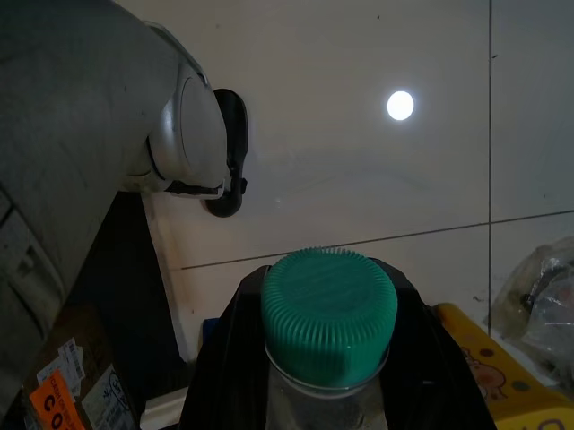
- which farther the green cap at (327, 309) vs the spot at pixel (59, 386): the spot at pixel (59, 386)
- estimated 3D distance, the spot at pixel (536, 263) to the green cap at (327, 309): 72.3 centimetres
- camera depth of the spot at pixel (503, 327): 66.6 centimetres
